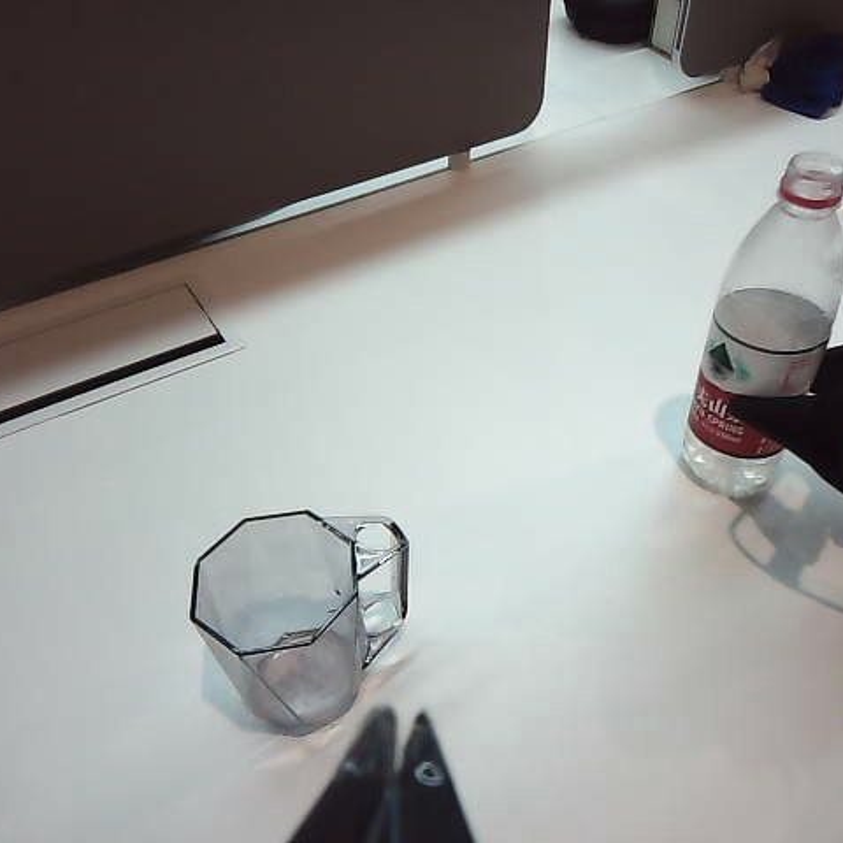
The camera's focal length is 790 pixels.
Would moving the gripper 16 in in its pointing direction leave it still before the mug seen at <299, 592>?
no
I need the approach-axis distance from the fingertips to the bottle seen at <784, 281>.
Close to 34.4 cm.
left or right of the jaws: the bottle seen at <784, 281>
Right, I think.
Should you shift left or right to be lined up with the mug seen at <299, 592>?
Left, as far as I can tell.
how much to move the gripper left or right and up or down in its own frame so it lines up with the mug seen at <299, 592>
The in-plane displacement from the gripper axis to the mug seen at <299, 592> amounts to 9.7 cm left and 22.8 cm down.
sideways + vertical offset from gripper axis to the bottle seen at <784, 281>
Move the gripper 16.7 cm right and 6.0 cm down.
